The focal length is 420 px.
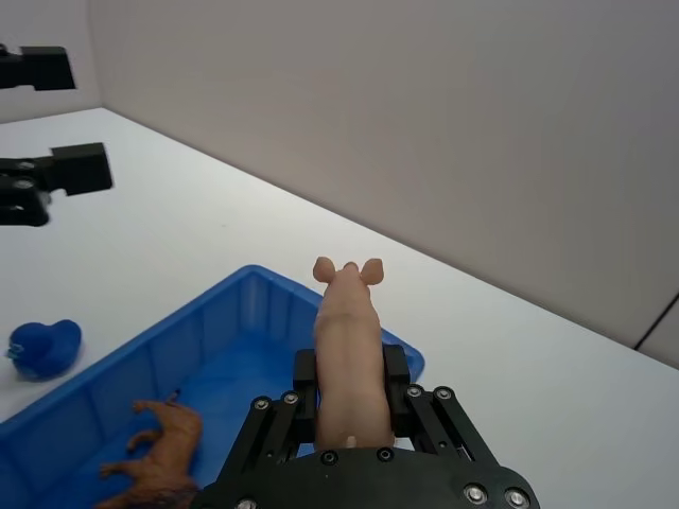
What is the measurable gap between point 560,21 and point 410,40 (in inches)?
5.96

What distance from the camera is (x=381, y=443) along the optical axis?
0.138 m

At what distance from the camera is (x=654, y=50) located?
361 millimetres

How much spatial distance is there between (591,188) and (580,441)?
0.814 ft

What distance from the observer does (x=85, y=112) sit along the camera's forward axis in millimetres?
761

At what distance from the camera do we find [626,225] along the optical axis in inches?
16.83

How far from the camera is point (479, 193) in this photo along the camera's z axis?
49.8cm

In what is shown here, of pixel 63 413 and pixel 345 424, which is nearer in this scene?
pixel 345 424

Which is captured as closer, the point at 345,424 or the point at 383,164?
the point at 345,424

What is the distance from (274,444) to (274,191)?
1.789ft

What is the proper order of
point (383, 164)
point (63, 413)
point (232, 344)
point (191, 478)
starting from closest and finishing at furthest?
1. point (63, 413)
2. point (191, 478)
3. point (232, 344)
4. point (383, 164)

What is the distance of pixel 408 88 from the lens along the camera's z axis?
1.603 ft

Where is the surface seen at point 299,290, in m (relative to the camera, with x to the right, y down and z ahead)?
(-0.033, 0.030, 0.360)

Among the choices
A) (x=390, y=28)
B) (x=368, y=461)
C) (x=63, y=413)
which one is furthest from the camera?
(x=390, y=28)

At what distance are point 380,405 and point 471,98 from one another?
40.6 centimetres

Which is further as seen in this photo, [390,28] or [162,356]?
[390,28]

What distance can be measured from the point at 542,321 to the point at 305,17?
0.470 m

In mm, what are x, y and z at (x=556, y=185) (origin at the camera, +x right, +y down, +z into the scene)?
(235, -75, 447)

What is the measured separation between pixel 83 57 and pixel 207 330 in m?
0.665

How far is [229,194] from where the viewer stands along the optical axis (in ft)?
2.002

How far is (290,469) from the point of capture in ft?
0.355

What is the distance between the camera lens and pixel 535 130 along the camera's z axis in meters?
0.436

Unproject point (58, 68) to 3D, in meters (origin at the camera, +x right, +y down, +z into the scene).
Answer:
(-0.135, -0.090, 0.200)
